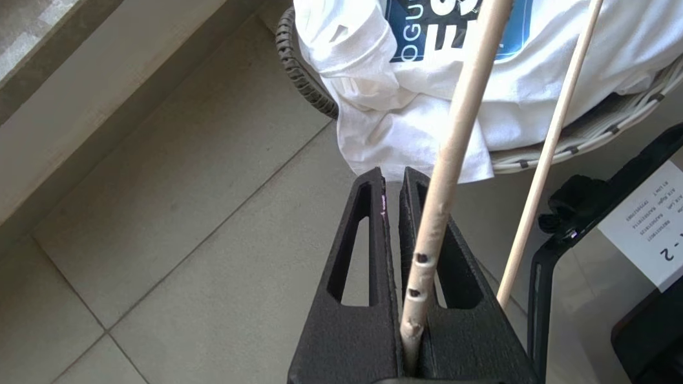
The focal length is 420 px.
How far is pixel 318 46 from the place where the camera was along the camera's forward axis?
1.135 feet

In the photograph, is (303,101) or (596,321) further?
(303,101)

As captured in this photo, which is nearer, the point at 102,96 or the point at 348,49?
the point at 348,49

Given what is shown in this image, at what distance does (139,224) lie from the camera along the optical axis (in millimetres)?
805

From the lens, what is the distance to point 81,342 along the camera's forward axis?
2.722 feet

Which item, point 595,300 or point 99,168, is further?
point 99,168

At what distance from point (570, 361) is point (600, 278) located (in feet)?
0.32

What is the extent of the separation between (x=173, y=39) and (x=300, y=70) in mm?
450

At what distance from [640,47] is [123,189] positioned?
2.665 ft

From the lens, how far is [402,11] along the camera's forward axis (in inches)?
15.65

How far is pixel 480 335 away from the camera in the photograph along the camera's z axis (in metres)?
0.07

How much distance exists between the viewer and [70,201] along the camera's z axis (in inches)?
32.20

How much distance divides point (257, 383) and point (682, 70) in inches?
30.82

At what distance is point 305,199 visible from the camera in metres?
0.77

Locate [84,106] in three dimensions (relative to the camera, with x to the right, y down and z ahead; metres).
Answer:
(-0.402, -0.135, 0.675)

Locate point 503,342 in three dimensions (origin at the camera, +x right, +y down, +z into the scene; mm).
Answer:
(28, 26, 71)

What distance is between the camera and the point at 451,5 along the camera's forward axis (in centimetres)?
36.8

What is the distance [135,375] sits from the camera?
821mm

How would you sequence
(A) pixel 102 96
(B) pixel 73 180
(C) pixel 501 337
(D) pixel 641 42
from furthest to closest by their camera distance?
(B) pixel 73 180 > (A) pixel 102 96 > (D) pixel 641 42 > (C) pixel 501 337

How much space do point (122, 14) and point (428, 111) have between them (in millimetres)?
450

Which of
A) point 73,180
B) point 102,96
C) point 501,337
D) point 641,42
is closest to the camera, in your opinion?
point 501,337

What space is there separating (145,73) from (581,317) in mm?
725

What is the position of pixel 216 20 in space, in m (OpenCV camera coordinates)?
(-0.211, -0.291, 0.725)
